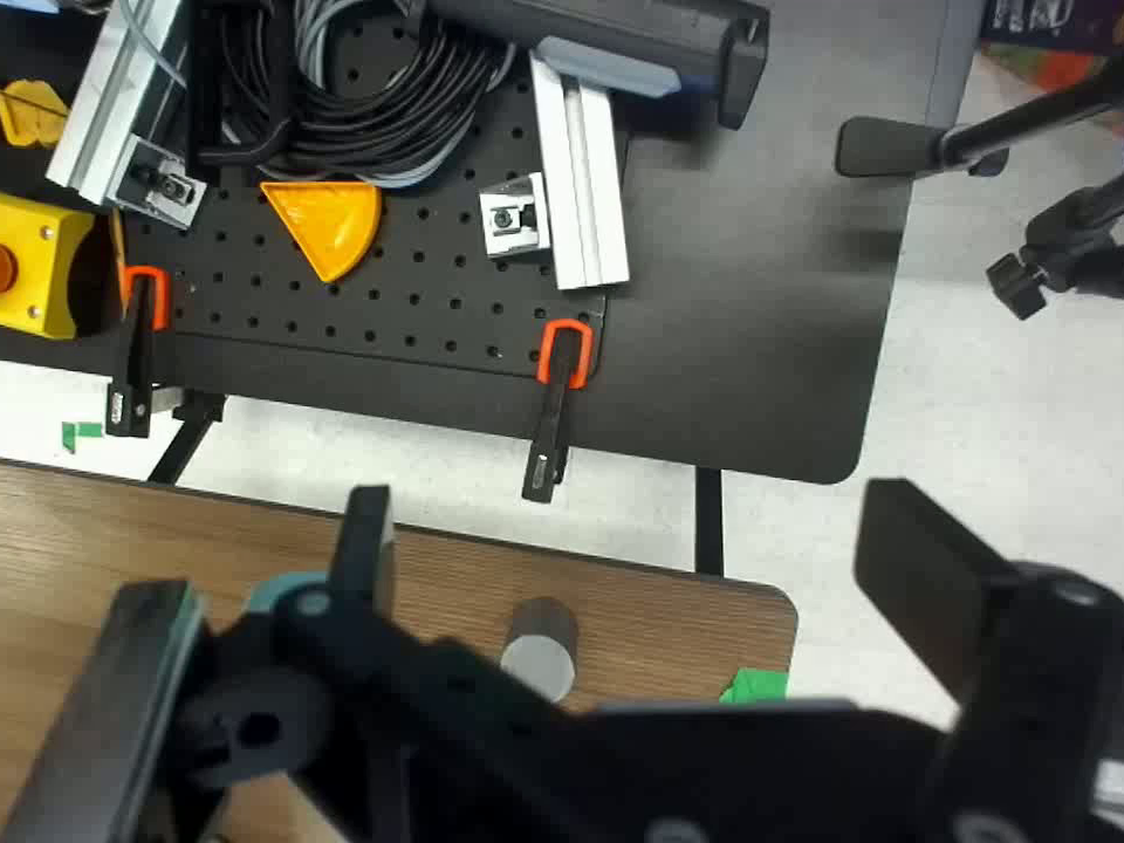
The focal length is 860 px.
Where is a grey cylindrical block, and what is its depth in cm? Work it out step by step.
Pixel: (540, 657)
Endpoints: (507, 636), (577, 656)
Size in pixels = sqrt((577 - 507)^2 + (656 - 636)^2) = 73 px
Actual size: about 4.2 cm
Distance = focal length * actual size / size in pixels = 860 * 4.2 / 73 = 49.5 cm
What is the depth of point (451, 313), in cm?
52.7
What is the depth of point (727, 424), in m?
0.517
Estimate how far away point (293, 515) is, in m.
0.571
